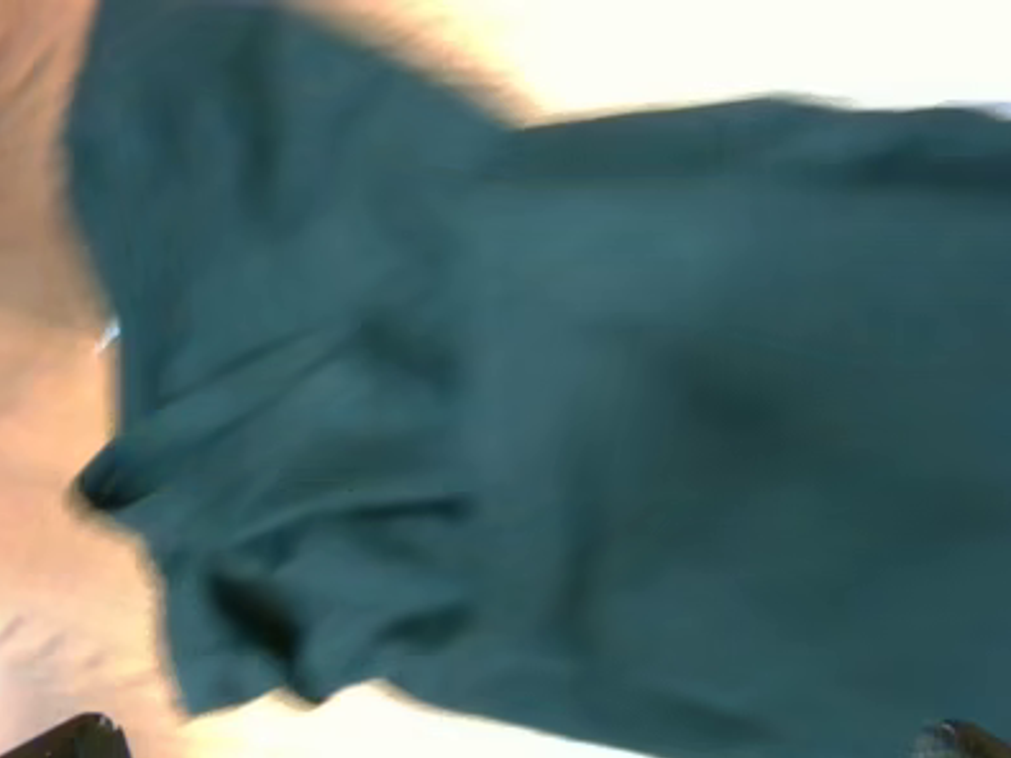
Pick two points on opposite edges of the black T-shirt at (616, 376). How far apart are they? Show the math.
True span ≈ 22.9 cm
Opposite edges: (568, 732), (652, 113)
Span in pixels = √((652 − 568)² + (732 − 113)²) = 625 px
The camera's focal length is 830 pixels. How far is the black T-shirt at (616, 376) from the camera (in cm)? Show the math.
Depth = focal length × true span / span in pixels = 830 × 22.9 / 625 = 30.4 cm
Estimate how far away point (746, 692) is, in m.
0.30
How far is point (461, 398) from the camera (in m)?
0.31
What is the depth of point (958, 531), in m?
0.26
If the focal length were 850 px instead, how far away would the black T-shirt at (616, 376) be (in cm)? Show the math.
Depth = focal length × true span / span in pixels = 850 × 22.9 / 625 = 31.1 cm
